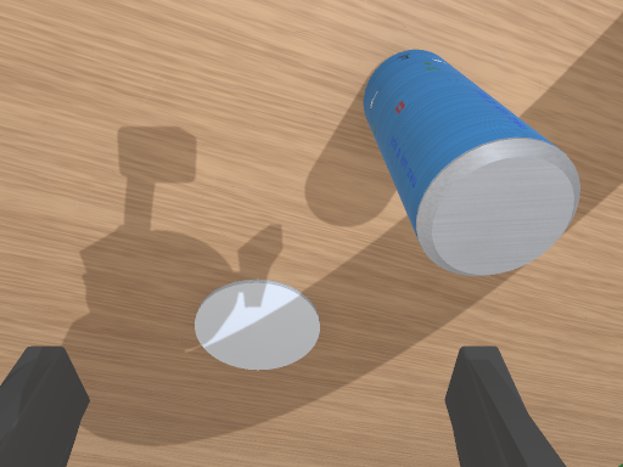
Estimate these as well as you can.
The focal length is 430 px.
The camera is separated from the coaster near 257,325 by 13.5 inches.
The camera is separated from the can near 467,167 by 5.0 inches.
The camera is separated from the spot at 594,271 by 13.0 inches.
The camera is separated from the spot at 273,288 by 12.7 inches.
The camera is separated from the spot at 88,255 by 11.9 inches.
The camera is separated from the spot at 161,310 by 13.2 inches.
